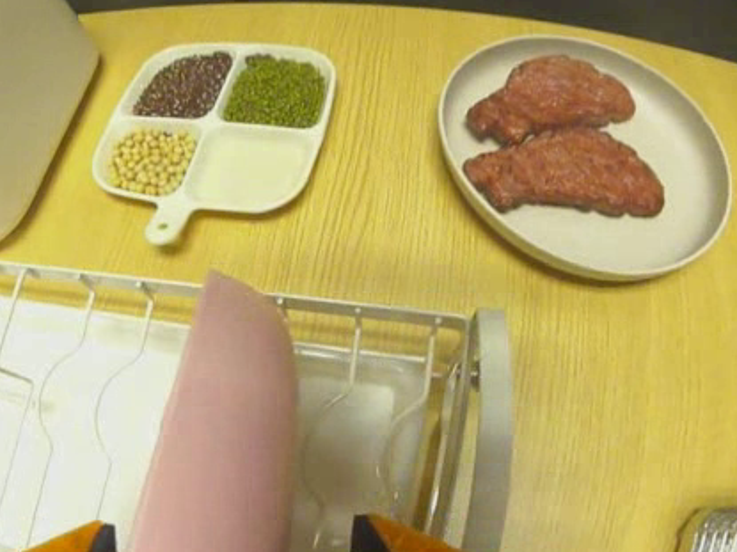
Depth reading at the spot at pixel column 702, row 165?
~343 mm
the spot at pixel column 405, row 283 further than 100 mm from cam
yes
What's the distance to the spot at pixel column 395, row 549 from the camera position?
~121 mm
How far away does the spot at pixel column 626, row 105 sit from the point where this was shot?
~365 mm
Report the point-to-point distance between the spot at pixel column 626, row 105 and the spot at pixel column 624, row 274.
~152 mm
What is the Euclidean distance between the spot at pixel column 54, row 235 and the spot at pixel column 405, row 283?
~233 mm
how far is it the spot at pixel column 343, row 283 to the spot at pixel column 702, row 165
~261 mm
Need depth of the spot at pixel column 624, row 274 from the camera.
~302 mm
